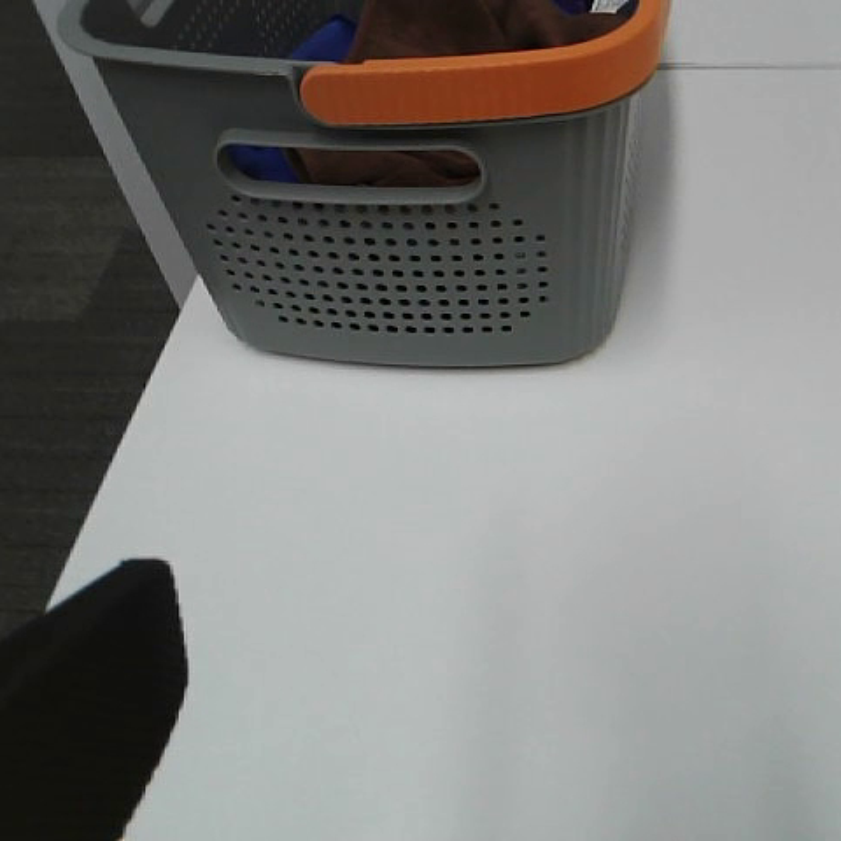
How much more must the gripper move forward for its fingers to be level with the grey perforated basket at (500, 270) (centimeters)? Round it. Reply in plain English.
Approx. 32 centimetres.
